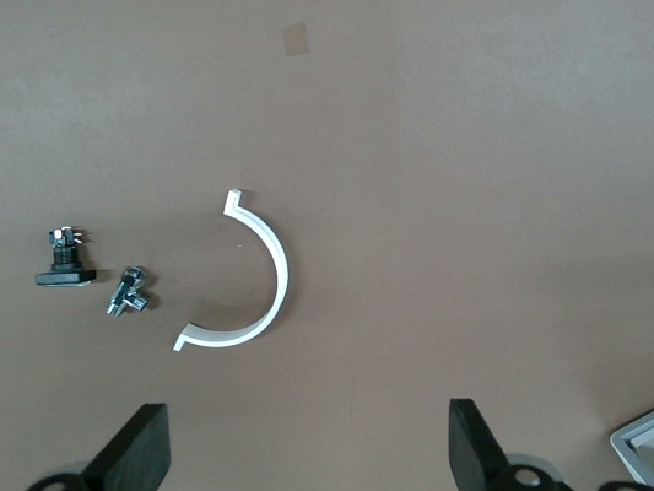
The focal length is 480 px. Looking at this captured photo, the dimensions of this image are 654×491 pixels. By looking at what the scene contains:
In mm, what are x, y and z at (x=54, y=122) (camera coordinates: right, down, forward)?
(-294, -133, 515)

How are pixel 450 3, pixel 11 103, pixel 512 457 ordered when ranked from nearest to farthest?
pixel 450 3 < pixel 11 103 < pixel 512 457

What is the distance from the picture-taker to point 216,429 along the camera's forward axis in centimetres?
58.8

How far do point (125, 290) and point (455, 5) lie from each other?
462 millimetres

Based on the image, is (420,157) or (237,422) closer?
(420,157)

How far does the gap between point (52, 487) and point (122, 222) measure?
46.9 centimetres

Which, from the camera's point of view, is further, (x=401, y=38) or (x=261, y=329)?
(x=261, y=329)

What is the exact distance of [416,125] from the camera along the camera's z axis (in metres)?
0.48

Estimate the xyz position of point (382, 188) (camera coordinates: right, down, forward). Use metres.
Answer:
(0.059, -0.061, 0.503)

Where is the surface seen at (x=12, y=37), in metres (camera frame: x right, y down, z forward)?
(-0.329, -0.218, 0.497)

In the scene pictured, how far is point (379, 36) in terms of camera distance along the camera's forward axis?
1.533 ft

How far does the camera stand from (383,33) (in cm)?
46.7

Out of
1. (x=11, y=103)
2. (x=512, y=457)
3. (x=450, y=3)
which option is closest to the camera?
(x=450, y=3)

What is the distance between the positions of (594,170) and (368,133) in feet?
0.78

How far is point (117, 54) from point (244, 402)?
0.41 metres

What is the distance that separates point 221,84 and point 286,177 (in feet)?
0.38

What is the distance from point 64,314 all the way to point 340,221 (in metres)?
0.34

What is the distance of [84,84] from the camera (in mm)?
503

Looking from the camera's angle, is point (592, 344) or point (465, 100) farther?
point (592, 344)

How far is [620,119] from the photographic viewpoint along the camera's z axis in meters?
0.47

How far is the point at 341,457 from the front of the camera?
0.58m

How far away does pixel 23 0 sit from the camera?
19.20 inches

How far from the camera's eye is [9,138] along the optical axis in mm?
524
